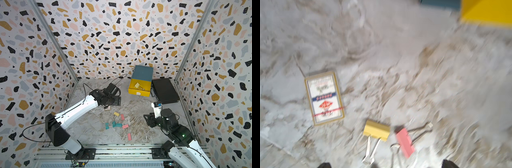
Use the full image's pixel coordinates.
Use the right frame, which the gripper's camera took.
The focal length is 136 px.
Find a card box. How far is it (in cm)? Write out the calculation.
Pixel: (324, 97)
Opposite edges: (319, 73), (329, 121)
Apparent size = √((329 − 319)² + (121 − 73)²) = 49 px
True size ≈ 9.1 cm
Depth = focal length × true size / apparent size = 136 × 9.1 / 49 = 25.3 cm
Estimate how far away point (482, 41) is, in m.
0.322
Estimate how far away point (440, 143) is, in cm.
29.9
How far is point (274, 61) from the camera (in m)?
0.279
